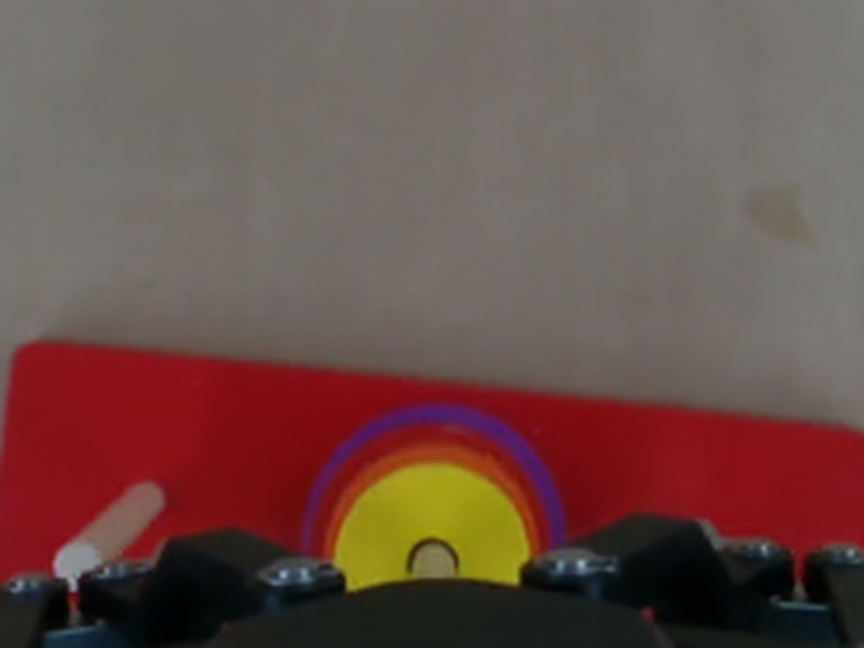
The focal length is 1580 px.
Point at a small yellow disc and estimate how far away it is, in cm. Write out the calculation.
Position in the image: (435, 502)
Opposite edges: (340, 526), (525, 522)
Size in the image = √((525 - 340)² + (526 - 522)²) = 185 px
Real size ≈ 3.4 cm
Distance = focal length × real size / size in the image = 1580 × 3.4 / 185 = 29.0 cm
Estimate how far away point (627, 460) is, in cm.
32.0
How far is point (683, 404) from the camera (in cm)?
33.1
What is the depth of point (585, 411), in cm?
32.1
